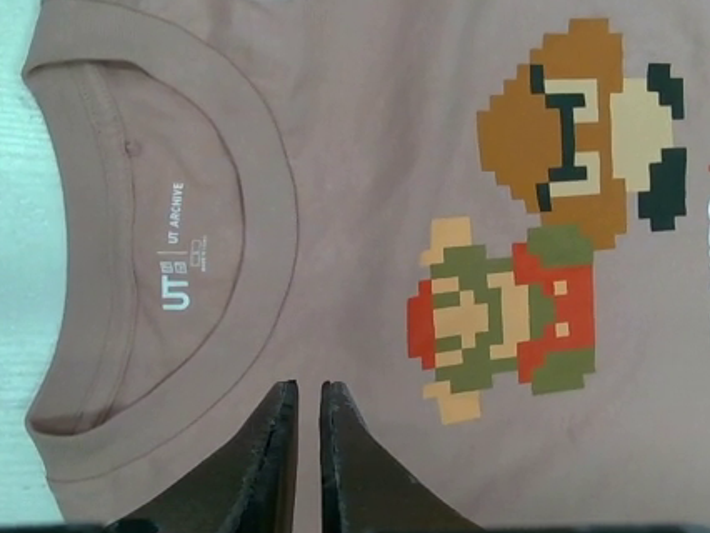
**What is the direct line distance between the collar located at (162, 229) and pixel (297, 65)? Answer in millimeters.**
89 millimetres

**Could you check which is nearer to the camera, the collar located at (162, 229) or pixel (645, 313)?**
the collar located at (162, 229)

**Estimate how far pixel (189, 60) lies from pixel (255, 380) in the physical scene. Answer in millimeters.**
136 millimetres

